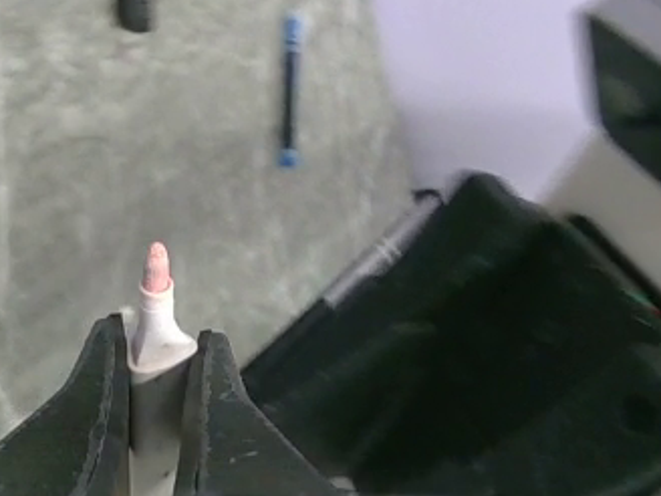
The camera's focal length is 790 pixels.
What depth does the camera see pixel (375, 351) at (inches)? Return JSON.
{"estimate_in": 7.5}
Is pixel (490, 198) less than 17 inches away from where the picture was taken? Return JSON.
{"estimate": true}
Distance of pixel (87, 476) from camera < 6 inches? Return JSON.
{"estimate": true}
